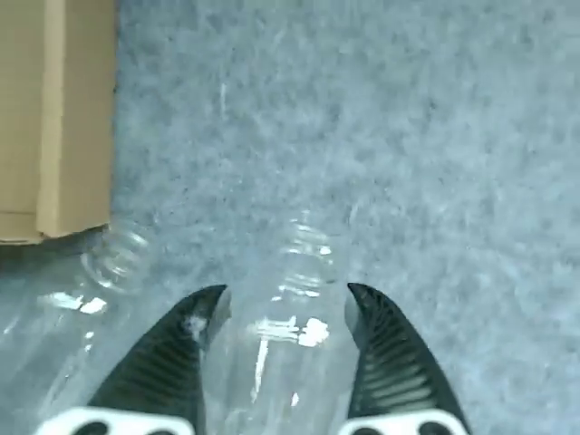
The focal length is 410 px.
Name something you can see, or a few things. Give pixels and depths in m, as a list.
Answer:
- cardboard box (57, 119): 0.113 m

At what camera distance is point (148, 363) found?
8.3 cm

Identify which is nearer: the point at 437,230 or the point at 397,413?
the point at 397,413

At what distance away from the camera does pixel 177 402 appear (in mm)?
78

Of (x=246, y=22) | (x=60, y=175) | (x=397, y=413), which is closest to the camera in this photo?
(x=397, y=413)

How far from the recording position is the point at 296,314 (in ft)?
0.54

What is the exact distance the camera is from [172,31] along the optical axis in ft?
0.51

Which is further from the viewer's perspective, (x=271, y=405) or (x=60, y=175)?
(x=271, y=405)

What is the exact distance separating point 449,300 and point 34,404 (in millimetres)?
172

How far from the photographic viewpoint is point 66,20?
4.49 inches

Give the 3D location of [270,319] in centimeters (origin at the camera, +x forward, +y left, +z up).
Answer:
(16.4, 1.2, -4.1)

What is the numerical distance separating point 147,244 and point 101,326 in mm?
38

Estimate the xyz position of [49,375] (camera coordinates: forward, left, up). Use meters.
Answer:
(0.163, 0.100, -0.063)

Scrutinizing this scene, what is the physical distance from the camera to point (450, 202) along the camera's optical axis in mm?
161

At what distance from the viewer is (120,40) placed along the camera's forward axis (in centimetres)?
15.3

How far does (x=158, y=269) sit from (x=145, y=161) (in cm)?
4.2

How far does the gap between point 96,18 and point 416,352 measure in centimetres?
14.0

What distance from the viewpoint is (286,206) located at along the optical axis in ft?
0.52
